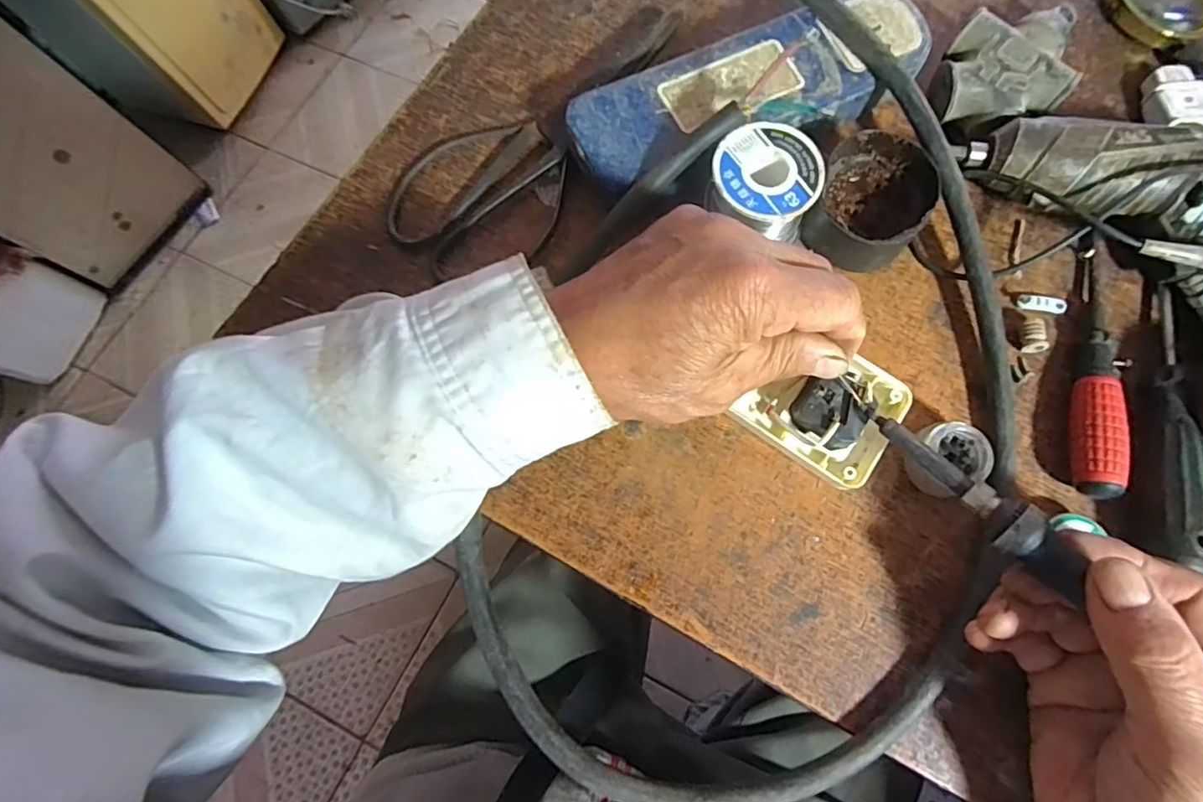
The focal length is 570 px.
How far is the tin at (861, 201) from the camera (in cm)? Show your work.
Edge pixels: (901, 136), (847, 271)
Actual size ≈ 7.6 cm
Apparent size = √((901 − 847)² + (271 − 136)²) = 145 px
Depth = focal length × actual size ÷ apparent size = 570 × 7.6 ÷ 145 = 29.9 cm
